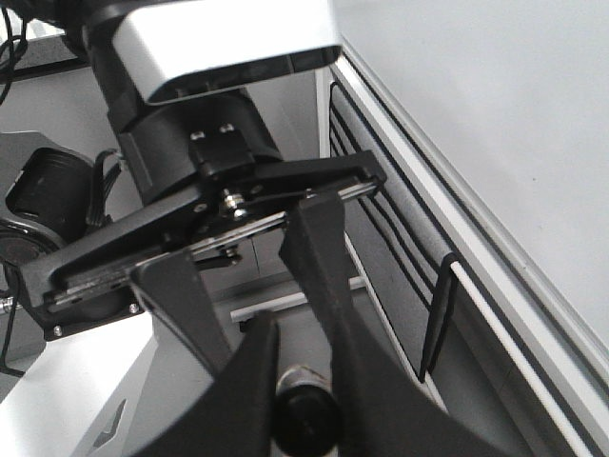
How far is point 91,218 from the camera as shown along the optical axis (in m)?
0.379

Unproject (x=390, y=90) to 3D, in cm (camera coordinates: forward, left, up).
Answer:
(54.3, -9.6, 14.8)

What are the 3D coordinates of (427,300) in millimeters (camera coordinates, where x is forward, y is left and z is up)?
(575, -147, -101)

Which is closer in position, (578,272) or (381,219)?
(578,272)

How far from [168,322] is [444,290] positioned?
425 millimetres

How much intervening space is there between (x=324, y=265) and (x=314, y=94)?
750 millimetres

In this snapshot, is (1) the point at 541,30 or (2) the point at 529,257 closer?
(1) the point at 541,30

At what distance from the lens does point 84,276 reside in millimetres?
177

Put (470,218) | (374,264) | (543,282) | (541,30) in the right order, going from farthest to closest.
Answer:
(374,264) > (470,218) > (543,282) > (541,30)

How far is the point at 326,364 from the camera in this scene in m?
1.186

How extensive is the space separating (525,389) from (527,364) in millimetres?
34

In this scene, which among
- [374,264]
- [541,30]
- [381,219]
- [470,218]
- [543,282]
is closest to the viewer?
[541,30]

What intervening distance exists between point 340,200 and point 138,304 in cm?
31.4

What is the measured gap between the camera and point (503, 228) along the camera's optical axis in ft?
1.250

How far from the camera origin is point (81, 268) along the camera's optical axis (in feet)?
0.573

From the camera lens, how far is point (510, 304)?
1.287 ft

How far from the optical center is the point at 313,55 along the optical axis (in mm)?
154

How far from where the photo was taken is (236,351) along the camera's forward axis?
91 mm

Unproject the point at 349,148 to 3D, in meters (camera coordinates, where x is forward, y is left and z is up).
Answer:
(0.745, -0.066, 0.113)

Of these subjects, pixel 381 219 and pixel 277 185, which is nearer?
pixel 277 185

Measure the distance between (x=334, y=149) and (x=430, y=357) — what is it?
1.290 ft

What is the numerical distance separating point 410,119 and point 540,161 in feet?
0.684

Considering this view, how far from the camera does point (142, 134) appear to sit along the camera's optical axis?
190 mm
